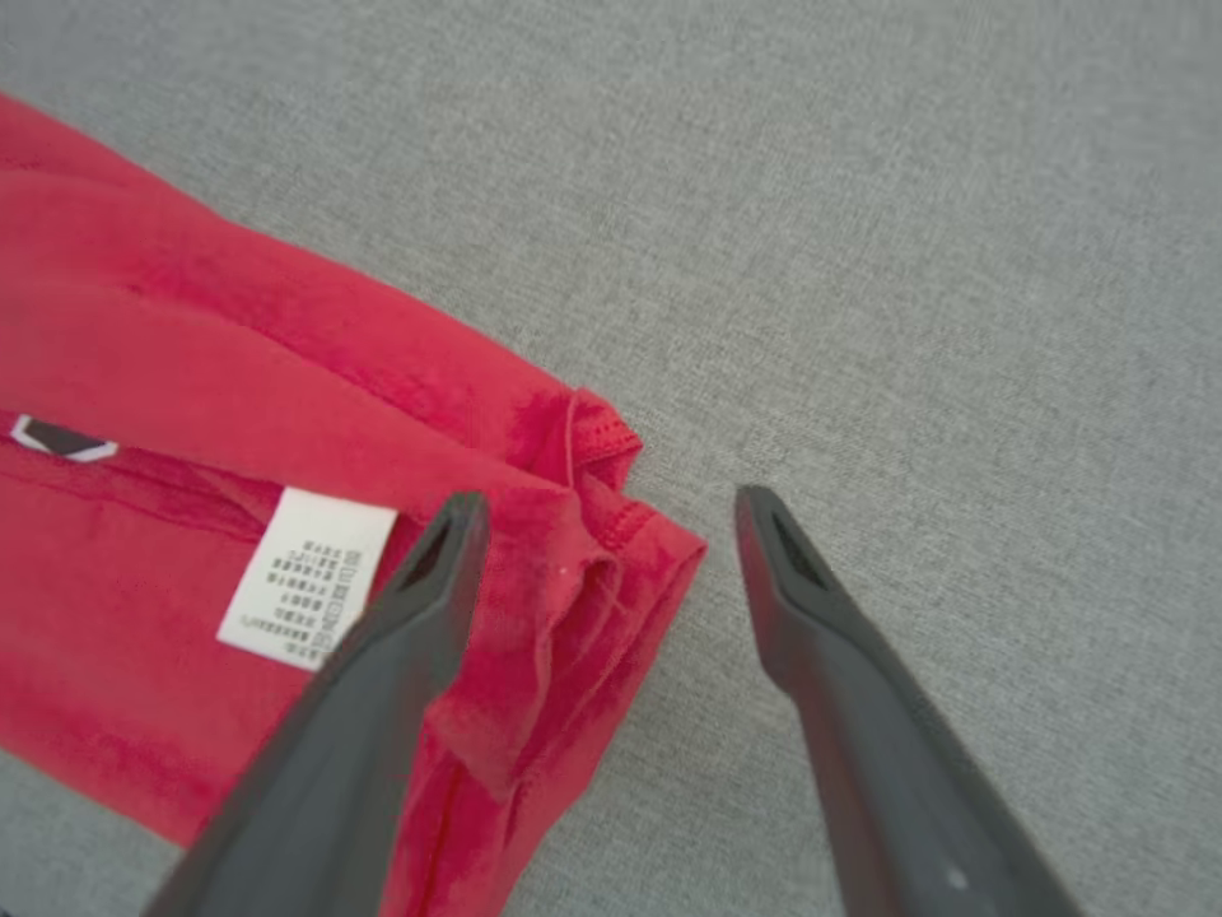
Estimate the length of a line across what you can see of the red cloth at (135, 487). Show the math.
Physical size ≈ 13.9 cm
Edge pixels: (6, 747), (262, 236)
Size in the image = √((262 - 6)² + (747 - 236)²) = 572 px
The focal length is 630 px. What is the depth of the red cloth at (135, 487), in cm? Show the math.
Depth = focal length × physical size / size in the image = 630 × 13.9 / 572 = 15.3 cm
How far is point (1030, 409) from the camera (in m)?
0.164
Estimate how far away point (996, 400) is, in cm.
16.4
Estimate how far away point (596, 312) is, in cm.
16.6
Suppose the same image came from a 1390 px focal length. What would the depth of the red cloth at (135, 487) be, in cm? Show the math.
Depth = focal length × physical size / size in the image = 1390 × 13.9 / 572 = 33.8 cm
